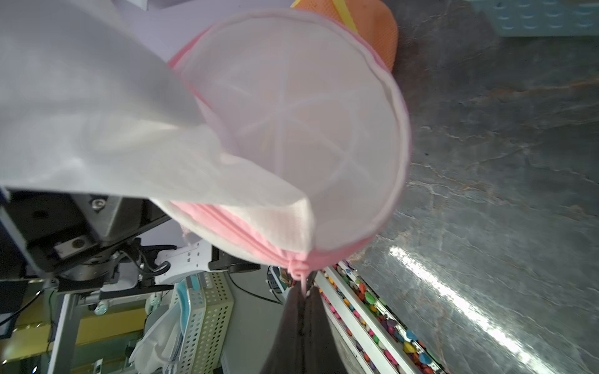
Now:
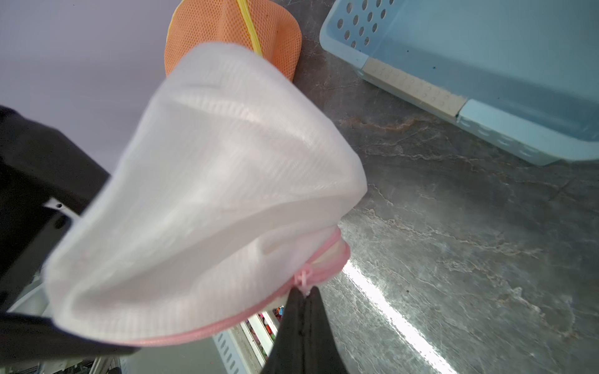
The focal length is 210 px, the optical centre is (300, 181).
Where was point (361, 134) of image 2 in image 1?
[520, 106]
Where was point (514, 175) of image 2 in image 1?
out of view
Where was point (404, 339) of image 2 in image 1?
out of view
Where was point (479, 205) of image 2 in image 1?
out of view
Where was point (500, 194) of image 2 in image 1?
out of view
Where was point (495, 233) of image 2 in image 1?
out of view
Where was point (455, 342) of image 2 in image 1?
out of view
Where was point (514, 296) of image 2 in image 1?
out of view
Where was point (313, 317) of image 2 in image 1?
on the gripper
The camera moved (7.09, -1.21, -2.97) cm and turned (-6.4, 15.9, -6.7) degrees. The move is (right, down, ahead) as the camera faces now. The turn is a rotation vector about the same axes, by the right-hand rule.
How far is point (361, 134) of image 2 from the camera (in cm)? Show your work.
Same point in image 1: (520, 106)
Lens distortion: small
Without the rotation = (520, 106) rotated by (6.4, -15.9, 6.7) degrees = (435, 116)
Shift in x = 435 − 361 = 74 px
Pixels from centre = 435 − 300 = 135 px
Depth = (focal length × move right − pixels from centre × move ahead) ÷ shift = (210 × 7.09 − 135 × (-2.97)) ÷ 74 = (1488.9 − (-400.95)) ÷ 74 = 1889.85 ÷ 74 = 25.5 cm
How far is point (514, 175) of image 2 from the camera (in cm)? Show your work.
Same point in image 1: out of view, so can't triangulate
Depth ≈ 17.5 cm
